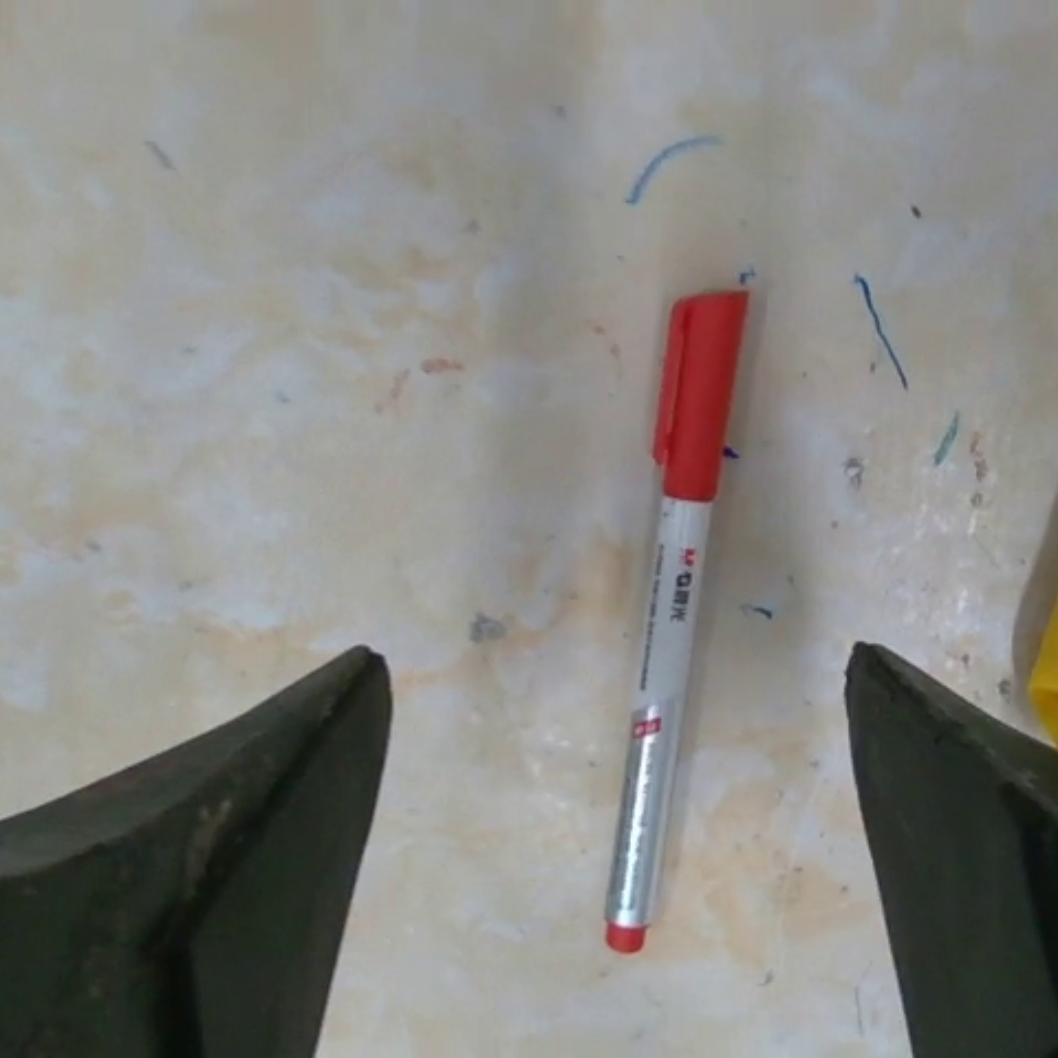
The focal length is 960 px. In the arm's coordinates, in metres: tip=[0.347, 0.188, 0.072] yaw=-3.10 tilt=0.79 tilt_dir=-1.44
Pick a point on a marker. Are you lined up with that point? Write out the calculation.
Marker: at (710, 314)
Spot straight below the gripper: (642, 613)
Offset right in the picture ≈ 0.014 m
Offset up in the picture ≈ 0.060 m
Picture right, in the arm's axes = (cos(yaw), sin(yaw)) = (cos(-3.10), sin(-3.10)) = (-0.999, -0.042)
Picture up, in the arm's axes = (-sin(yaw), cos(yaw)) = (0.042, -0.999)
Move = offset right × picture right + offset up × picture up = 0.014 × (-0.999, -0.042) + 0.060 × (0.042, -0.999) = (-0.011, -0.061) m
New position = tip + move = (0.347, 0.188) + (-0.011, -0.061) = (0.336, 0.127) m
Length of the move = √((-0.011)² + (-0.061)²) = 0.062 m
Lined up (within 0.02 m)? 0.062 ≥ 0.02, so no
